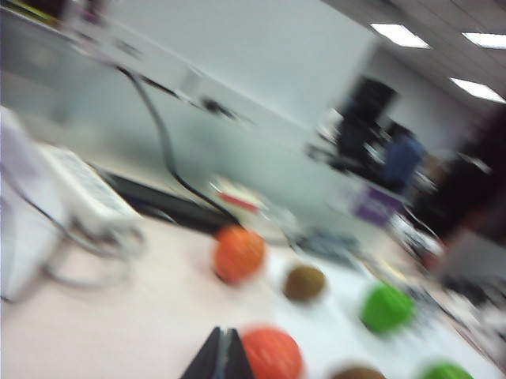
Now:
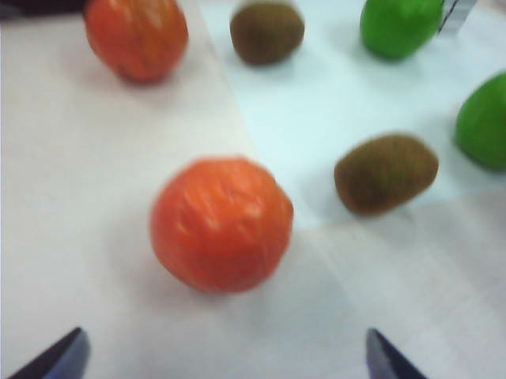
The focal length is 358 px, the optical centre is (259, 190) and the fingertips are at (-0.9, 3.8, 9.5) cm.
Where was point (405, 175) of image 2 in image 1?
out of view
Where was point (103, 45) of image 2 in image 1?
[223, 254]
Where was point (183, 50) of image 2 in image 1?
[253, 277]
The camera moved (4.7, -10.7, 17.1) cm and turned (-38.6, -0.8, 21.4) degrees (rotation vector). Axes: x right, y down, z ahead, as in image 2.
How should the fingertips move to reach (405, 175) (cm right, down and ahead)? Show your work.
In image 1: out of view, so can't triangulate
Depth ≈ 22.6 cm
Right of the camera = (x − centre x) × depth ÷ focal length = (405 − 259) × 22.6 ÷ 358 = 9.2 cm
Down from the camera = (y − centre y) × depth ÷ focal length = (175 − 190) × 22.6 ÷ 358 = -0.9 cm
Offset = (right, down, depth) − fingertips = (9.2, -0.9, 22.6) − (-0.9, 3.8, 9.5) = (10.1, -4.7, 13.1) cm
Between the fingers? no
